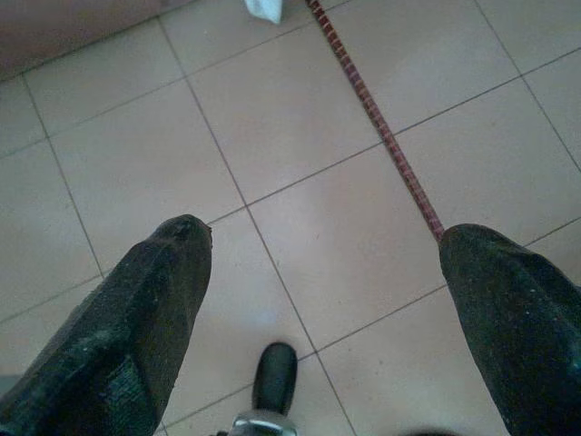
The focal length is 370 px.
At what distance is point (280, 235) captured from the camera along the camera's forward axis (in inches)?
26.89

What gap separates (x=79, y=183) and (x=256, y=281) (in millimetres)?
393

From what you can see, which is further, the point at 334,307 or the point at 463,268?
the point at 334,307

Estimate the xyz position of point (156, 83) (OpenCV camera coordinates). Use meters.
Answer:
(-0.266, -0.260, 0.731)

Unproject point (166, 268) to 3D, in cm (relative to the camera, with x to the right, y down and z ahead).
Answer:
(-2.4, 1.1, 7.1)

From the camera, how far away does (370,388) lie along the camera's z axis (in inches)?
25.30

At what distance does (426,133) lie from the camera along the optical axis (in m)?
0.718

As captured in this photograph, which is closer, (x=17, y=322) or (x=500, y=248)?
(x=500, y=248)

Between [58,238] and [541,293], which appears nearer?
[541,293]

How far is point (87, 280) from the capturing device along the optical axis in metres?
0.670

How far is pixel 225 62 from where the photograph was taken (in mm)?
735

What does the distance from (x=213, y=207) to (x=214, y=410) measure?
0.366 meters

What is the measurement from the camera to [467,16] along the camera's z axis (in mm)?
771

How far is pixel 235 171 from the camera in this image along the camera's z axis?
27.65 inches

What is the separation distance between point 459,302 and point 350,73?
71.3 centimetres

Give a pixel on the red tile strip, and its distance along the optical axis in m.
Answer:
[382,126], 0.715 m

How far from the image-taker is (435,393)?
63.9cm

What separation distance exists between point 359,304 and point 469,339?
0.600m
